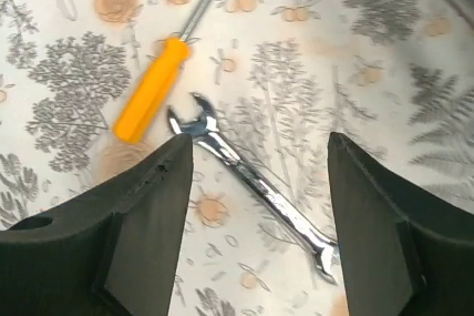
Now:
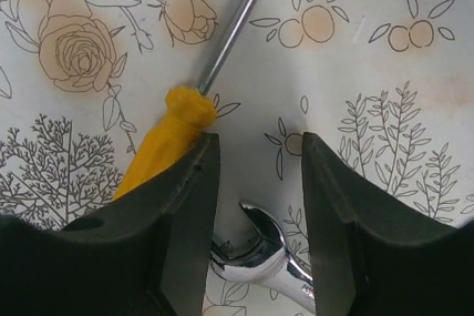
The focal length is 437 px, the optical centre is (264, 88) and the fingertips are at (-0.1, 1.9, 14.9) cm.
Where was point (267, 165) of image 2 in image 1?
[210, 75]
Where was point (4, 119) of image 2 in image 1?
[68, 31]
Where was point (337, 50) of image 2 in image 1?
[255, 16]
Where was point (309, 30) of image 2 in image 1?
[241, 4]
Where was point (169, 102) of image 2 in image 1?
[167, 46]
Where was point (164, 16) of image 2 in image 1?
out of view
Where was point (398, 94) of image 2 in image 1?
[287, 44]
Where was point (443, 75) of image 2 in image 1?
[312, 37]
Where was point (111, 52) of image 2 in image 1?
[133, 3]
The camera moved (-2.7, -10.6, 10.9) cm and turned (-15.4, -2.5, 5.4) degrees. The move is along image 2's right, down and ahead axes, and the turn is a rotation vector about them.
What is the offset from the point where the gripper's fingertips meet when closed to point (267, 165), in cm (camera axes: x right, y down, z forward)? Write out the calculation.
Match in image 1: (210, 75)
Lens distortion: small
Corrected for the turn = (210, 75) rotated by (15.4, 2.5, -5.4) degrees = (221, -41)
Disparity in y = -41 - 165 = -206 px
Pixels from centre = -41 - 88 = -129 px
Depth = (focal length * move down - pixels from centre * move ahead) / disparity = (437 * (-10.6) - (-129) * 10.9) / (-206) = (-4632.2 - (-1406.1)) / (-206) = -3226.1 / (-206) = 15.7 cm
Right of the camera = (x - centre x) * depth / focal length = (267 - 264) * 15.7 / 437 = 0.1 cm
Down from the camera = (y - centre y) * depth / focal length = (165 - 88) * 15.7 / 437 = 2.8 cm
Offset = (right, down, depth) - fingertips = (0.1, 2.8, 15.7) - (-0.1, 1.9, 14.9) = (0.2, 0.9, 0.8) cm
Between the fingers? maybe
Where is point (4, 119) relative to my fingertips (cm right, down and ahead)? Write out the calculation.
Match in image 1: (68, 31)
Lens distortion: small
Corrected for the turn = (68, 31) rotated by (15.4, 2.5, -5.4) degrees = (68, -74)
Disparity in y = -74 - 119 = -193 px
Pixels from centre = -74 - 88 = -162 px
Depth = (focal length * move down - pixels from centre * move ahead) / disparity = (437 * (-10.6) - (-162) * 10.9) / (-193) = (-4632.2 - (-1765.8)) / (-193) = -2866.4 / (-193) = 14.9 cm
Right of the camera = (x - centre x) * depth / focal length = (4 - 264) * 14.9 / 437 = -8.9 cm
Down from the camera = (y - centre y) * depth / focal length = (119 - 88) * 14.9 / 437 = 1.1 cm
Offset = (right, down, depth) - fingertips = (-8.9, 1.1, 14.9) - (-0.1, 1.9, 14.9) = (-8.8, -0.8, 0.0) cm
Between the fingers? no
